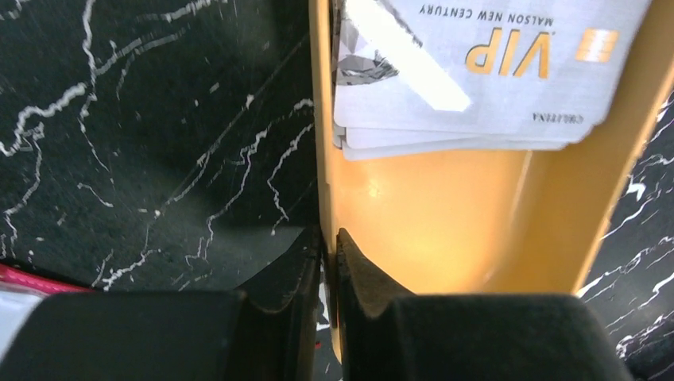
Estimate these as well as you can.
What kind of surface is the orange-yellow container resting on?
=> A dark, marble-look surface
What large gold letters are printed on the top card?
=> VIP
The spot at (63, 208) to the spot @ (429, 207), how far in inches? Round it.
=> Around 6 inches.
I wonder if the spot at (624, 38) is further away from the camera than the spot at (642, 267). Write 1 for yes and 0 for no.
=> 0
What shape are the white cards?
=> They are flat rectangles with rounded corners.
Compare the spot at (633, 253) with the spot at (262, 82): which one is closer to the camera?
=> The spot at (262, 82) sits closer.
Answer this for the image: the credit cards @ (478, 71) closer to the camera than the spot @ (429, 207)? Write 1 for yes and 0 for no.
=> 1
